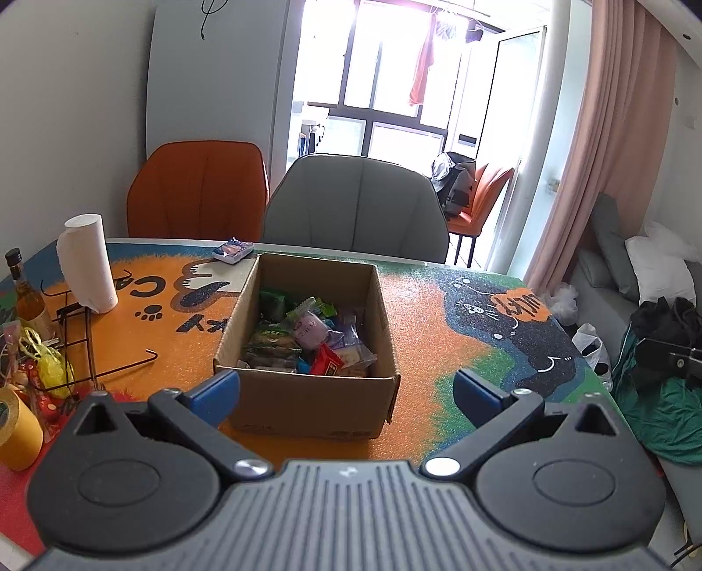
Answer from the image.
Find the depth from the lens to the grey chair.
approx. 84.5 cm

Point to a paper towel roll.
[86, 264]

